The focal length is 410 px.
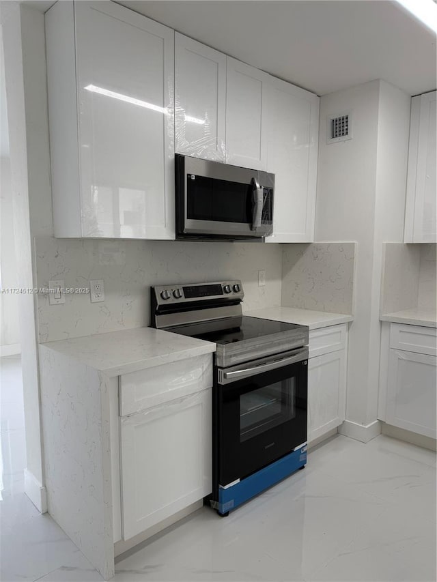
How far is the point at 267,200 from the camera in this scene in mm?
2541

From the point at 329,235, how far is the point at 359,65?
1079mm

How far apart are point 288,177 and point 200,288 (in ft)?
3.19

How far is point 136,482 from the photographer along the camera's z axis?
1755mm

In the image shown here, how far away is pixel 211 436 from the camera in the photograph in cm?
205

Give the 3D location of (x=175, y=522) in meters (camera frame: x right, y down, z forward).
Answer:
(-0.21, 1.14, 2.03)

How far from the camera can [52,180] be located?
6.49ft

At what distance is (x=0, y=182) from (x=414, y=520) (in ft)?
17.2

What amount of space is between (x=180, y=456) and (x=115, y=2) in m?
2.07

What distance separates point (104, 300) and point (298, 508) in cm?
149

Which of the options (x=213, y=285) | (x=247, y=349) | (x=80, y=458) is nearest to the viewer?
(x=80, y=458)

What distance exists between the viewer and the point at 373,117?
270 cm

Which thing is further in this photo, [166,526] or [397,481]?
[397,481]

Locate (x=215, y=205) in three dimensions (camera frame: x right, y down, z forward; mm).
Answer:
(-17, -464, 2234)

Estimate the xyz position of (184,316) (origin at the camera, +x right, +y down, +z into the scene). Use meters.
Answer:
(-0.21, 0.15, 2.51)

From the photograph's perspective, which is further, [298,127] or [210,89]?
[298,127]

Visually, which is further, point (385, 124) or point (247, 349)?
point (385, 124)

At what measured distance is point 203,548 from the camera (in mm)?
1864

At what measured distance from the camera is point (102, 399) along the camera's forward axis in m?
1.60

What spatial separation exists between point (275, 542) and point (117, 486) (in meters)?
0.79

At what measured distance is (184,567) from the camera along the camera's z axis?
176cm

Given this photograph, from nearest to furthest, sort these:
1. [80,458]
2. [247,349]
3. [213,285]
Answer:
1. [80,458]
2. [247,349]
3. [213,285]

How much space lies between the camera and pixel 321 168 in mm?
3006
